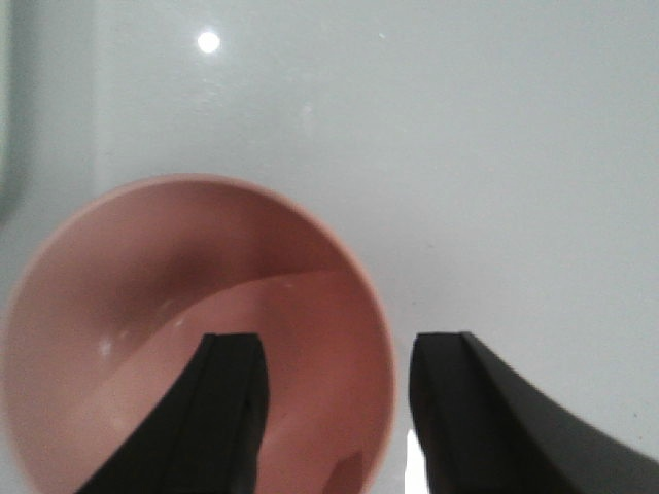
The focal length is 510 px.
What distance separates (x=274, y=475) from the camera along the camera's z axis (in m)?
0.196

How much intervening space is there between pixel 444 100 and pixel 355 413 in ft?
0.469

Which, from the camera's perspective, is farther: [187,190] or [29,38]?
[29,38]

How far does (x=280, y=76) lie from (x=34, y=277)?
0.136 metres

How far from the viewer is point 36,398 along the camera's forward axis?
0.174 metres

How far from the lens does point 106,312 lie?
0.198 m

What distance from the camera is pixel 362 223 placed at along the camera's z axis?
0.747 ft

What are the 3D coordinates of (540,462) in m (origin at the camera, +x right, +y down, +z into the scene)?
(0.030, 0.032, 0.071)

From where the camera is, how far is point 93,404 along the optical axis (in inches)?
7.59

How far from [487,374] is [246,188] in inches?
4.24

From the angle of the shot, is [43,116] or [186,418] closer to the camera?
[186,418]

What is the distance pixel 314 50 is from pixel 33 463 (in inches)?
7.85

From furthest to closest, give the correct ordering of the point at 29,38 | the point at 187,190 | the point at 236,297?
the point at 29,38 > the point at 236,297 > the point at 187,190

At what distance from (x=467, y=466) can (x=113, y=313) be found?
6.38 inches

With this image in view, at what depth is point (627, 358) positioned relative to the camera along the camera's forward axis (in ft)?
0.707

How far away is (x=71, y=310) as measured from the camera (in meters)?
0.185

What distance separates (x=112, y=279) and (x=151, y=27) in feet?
0.425

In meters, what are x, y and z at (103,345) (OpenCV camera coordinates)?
(-0.087, 0.043, 0.200)

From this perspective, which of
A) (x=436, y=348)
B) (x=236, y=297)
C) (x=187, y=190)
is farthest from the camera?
(x=236, y=297)

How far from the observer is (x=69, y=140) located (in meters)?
0.243

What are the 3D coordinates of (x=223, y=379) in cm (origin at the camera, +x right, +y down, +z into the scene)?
(-1.9, 2.7, 9.4)

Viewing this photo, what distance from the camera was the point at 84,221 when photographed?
17.3 cm

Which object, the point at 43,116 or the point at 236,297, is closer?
the point at 236,297
